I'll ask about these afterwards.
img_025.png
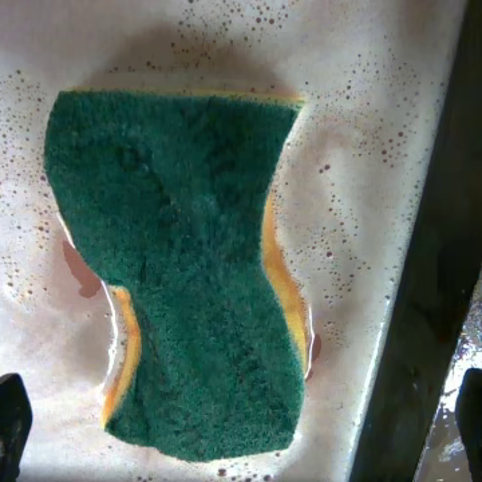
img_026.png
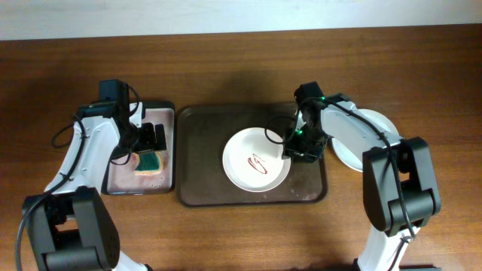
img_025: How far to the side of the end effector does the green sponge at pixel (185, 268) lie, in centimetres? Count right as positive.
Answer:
-1.6
